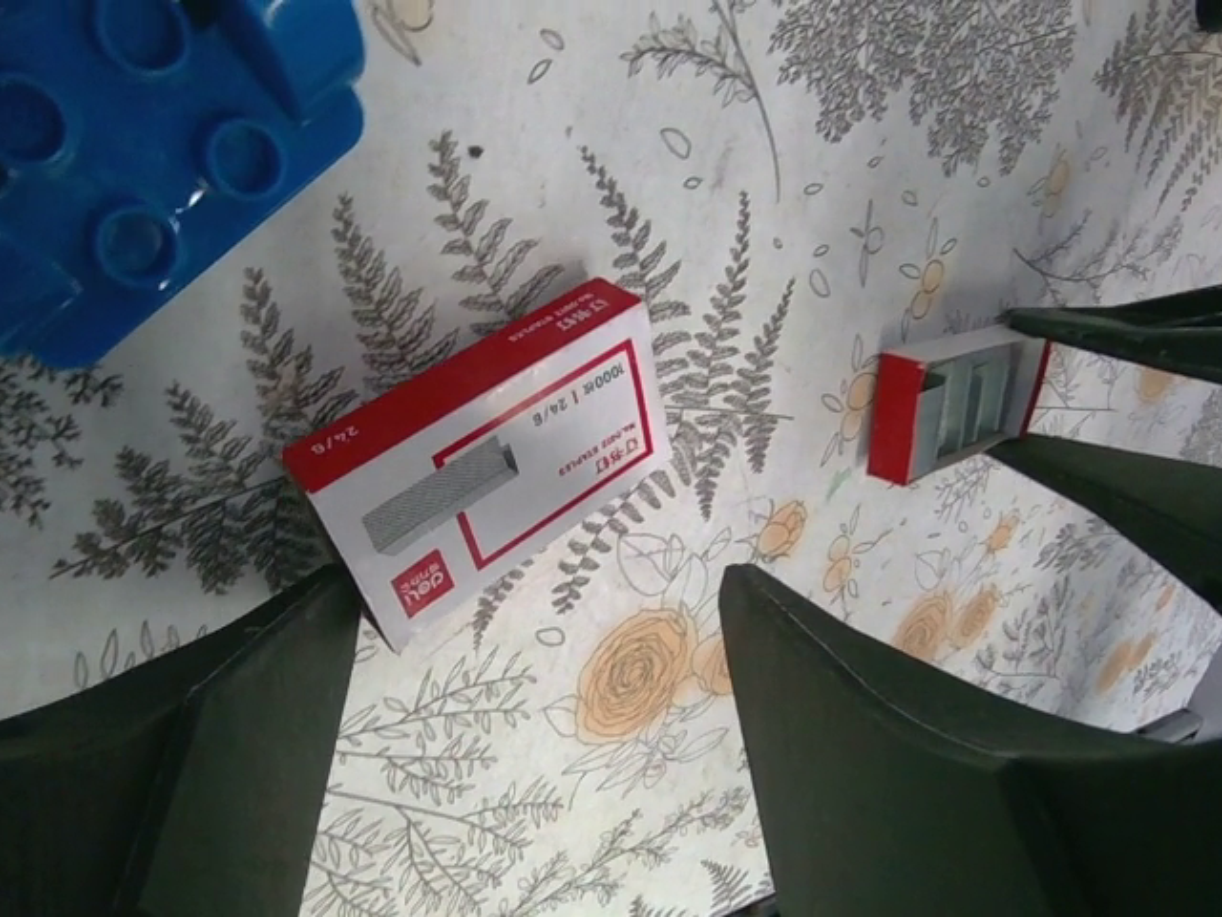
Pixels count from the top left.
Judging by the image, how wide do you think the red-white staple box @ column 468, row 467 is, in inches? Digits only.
1.6
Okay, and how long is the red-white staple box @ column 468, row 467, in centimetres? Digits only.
6.7
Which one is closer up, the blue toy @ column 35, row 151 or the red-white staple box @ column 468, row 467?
blue toy
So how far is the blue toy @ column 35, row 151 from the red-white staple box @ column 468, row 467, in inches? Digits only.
3.0
